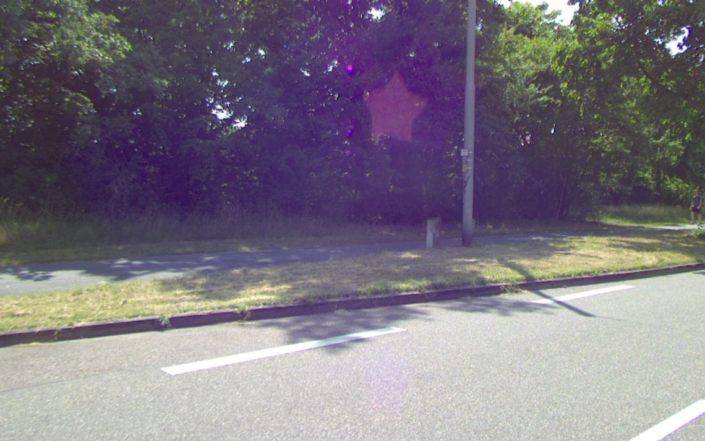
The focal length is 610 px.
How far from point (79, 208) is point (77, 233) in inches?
171

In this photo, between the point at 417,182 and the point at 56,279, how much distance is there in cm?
1468

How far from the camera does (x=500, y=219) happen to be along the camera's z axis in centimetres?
2726

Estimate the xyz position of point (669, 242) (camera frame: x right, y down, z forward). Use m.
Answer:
(9.51, 0.63, 18.57)

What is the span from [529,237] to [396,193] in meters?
4.97

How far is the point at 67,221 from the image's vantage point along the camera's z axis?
17348mm

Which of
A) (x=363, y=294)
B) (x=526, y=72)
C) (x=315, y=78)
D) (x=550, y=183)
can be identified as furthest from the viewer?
(x=550, y=183)

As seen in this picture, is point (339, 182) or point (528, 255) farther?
point (339, 182)

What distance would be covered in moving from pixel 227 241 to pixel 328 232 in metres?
3.89

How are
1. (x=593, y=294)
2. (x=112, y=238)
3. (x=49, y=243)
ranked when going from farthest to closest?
(x=112, y=238), (x=49, y=243), (x=593, y=294)

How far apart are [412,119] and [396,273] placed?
1133 centimetres

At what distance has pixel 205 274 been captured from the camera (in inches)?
404

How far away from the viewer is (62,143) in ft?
63.4

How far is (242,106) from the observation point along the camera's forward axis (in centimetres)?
1858

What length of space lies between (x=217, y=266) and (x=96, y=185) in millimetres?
8727

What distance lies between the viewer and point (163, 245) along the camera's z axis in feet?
45.7

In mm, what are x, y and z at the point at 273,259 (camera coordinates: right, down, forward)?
(-1599, 761, 12461)

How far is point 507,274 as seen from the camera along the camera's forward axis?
1078 cm

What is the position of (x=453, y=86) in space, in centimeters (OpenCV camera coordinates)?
(352, -449, 2131)

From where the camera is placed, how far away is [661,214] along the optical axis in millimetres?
34768

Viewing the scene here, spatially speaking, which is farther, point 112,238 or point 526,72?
point 526,72

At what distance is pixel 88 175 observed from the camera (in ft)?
58.3

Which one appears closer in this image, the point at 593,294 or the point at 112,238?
the point at 593,294
